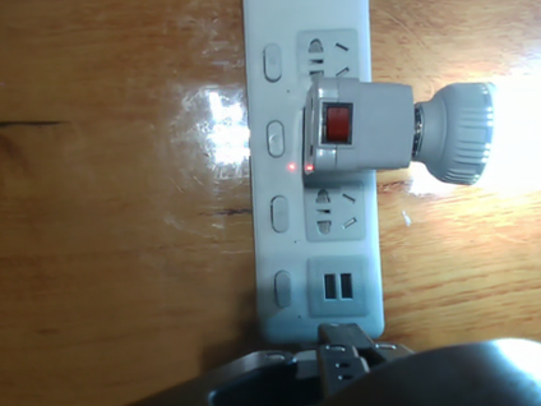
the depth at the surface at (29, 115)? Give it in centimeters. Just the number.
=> 34.9
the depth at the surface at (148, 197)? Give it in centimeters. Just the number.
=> 35.2
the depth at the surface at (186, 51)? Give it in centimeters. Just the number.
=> 35.3
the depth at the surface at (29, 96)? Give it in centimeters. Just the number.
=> 34.9
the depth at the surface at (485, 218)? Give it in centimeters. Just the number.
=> 35.9
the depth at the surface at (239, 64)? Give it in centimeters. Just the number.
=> 35.4
